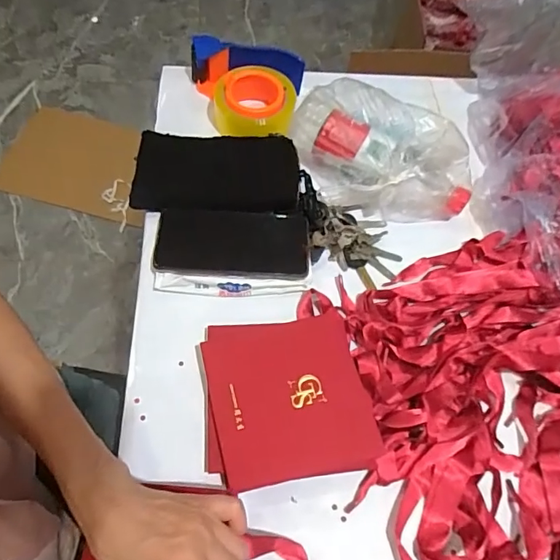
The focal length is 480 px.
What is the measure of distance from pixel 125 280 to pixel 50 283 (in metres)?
0.212

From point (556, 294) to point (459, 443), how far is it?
195mm

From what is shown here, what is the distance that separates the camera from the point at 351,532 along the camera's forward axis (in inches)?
17.17

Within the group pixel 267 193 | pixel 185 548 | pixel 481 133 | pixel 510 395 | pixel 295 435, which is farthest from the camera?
pixel 481 133

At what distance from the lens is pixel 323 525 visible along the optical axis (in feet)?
1.432

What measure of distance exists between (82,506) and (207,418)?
0.137m

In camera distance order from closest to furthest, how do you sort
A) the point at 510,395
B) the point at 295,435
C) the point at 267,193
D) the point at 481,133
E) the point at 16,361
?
the point at 16,361
the point at 295,435
the point at 510,395
the point at 267,193
the point at 481,133

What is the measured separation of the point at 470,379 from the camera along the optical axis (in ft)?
1.639

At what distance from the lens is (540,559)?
1.423 feet

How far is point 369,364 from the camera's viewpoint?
480mm

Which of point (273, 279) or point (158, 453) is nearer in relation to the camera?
point (158, 453)

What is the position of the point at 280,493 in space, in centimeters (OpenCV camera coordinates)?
(-0.2, 19.3, 44.1)

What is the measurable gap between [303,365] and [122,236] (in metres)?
1.148

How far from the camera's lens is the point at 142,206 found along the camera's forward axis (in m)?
0.550

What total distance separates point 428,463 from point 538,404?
134 millimetres

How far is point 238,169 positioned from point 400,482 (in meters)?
0.380

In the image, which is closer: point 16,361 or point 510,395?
point 16,361

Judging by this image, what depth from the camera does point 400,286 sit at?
1.787 feet

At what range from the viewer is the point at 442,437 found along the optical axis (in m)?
0.462

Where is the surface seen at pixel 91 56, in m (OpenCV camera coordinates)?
(-0.723, -0.854, 1.765)

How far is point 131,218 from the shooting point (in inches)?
58.48

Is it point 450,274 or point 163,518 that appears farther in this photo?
point 450,274

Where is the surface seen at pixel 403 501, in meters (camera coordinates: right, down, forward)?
(0.109, 0.199, 0.449)
